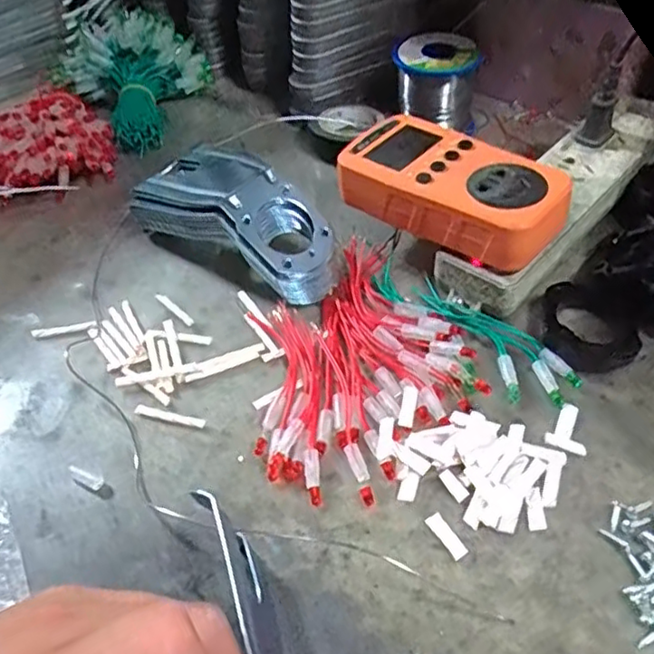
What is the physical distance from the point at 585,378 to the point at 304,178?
0.260 m

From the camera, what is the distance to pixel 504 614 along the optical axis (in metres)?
0.263

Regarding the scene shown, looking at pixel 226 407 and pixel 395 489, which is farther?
pixel 226 407

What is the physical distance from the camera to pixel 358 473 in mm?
309

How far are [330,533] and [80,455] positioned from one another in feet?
0.447

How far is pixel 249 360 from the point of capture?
1.183 feet

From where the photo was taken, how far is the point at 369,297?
0.383 metres

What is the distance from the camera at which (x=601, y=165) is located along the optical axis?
0.398m

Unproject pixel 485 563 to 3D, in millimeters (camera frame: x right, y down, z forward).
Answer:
(69, 103, 278)

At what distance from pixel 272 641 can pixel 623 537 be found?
15.7 centimetres

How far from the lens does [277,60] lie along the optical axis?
0.509 metres

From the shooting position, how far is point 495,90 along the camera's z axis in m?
0.512

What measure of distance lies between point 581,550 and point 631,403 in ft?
0.289

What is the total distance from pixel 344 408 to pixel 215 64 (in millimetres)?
362

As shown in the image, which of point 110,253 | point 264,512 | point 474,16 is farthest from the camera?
point 474,16

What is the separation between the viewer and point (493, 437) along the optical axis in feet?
1.022

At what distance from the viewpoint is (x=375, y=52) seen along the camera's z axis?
0.482m

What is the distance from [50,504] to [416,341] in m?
0.204

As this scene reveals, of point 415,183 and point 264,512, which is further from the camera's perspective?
point 415,183

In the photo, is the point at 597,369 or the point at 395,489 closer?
the point at 395,489

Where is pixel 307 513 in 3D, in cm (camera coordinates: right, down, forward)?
(-0.9, 8.7, 29.7)

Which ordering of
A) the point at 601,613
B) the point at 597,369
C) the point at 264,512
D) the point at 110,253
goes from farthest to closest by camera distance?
the point at 110,253 → the point at 597,369 → the point at 264,512 → the point at 601,613

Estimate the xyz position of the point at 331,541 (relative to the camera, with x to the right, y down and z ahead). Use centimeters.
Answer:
(0.2, 9.7, 28.8)
